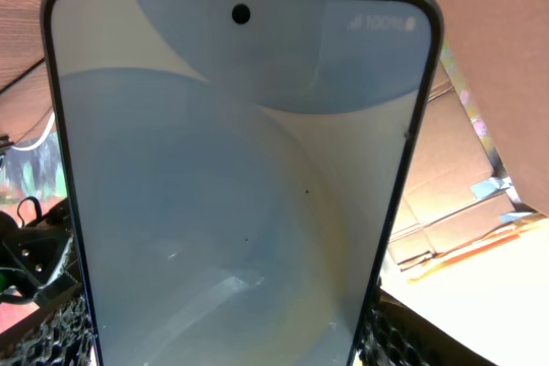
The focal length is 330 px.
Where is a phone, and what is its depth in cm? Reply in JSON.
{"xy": [239, 105], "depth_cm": 7.0}
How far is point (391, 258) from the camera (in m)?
0.965
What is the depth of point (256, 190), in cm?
7.7
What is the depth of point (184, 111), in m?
0.071
